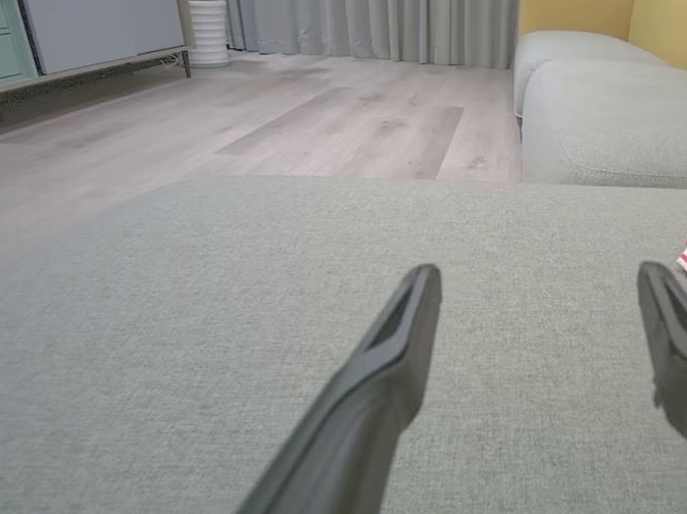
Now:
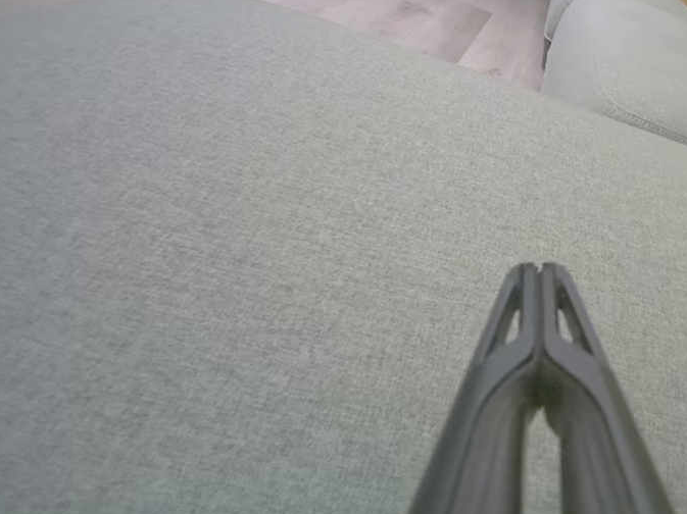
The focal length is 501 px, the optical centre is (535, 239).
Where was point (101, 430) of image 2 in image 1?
out of view
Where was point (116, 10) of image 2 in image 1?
[110, 228]
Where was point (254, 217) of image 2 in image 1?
[243, 387]
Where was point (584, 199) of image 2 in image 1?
[546, 278]
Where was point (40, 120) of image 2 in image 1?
[54, 351]
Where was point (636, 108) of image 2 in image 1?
[602, 164]
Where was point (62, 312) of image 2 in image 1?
out of view
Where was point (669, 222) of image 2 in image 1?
[632, 276]
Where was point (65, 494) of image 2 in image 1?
out of view
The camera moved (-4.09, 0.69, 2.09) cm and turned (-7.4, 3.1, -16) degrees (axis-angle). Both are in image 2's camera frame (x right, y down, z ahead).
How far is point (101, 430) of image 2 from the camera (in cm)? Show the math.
In image 1: out of view, so can't triangulate
Estimated depth ≈ 12.3 cm
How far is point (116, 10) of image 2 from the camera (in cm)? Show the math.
In image 1: (110, 228)
Lens distortion: too large to triangulate
Estimated depth ≈ 30.6 cm
